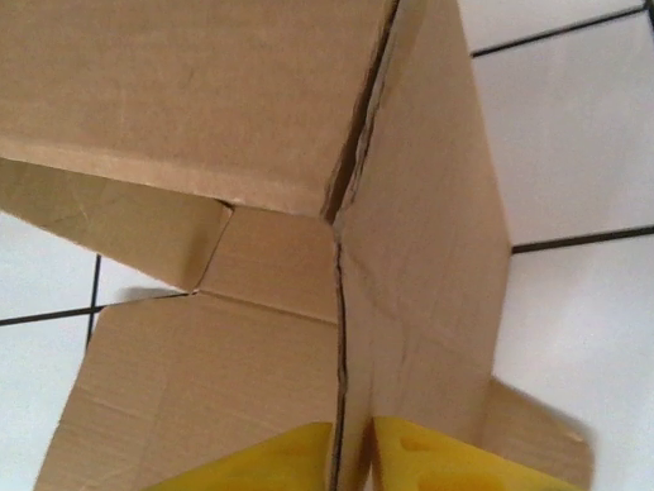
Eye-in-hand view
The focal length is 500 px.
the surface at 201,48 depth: 9.5 centimeters.
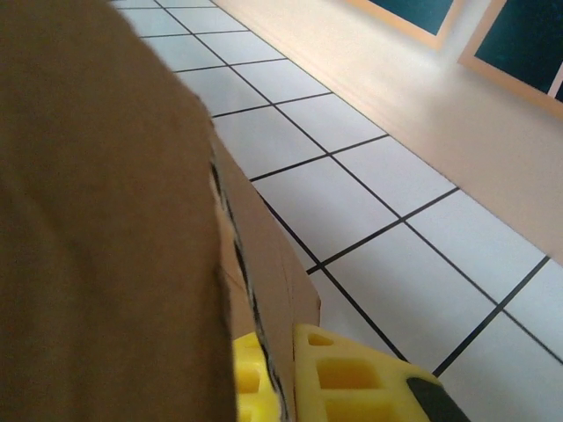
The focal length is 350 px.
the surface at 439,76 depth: 33.9 centimeters.
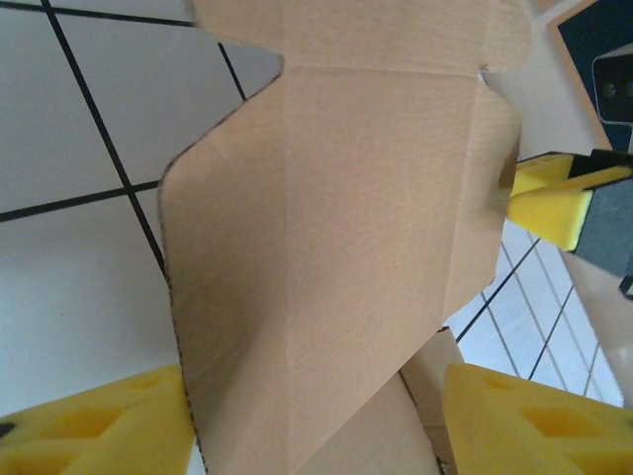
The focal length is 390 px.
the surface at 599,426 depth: 6.4 centimeters.
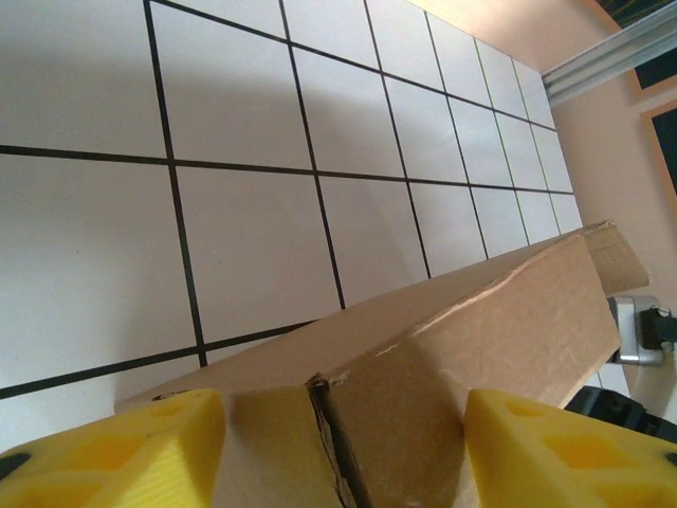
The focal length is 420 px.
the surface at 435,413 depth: 8.9 centimeters.
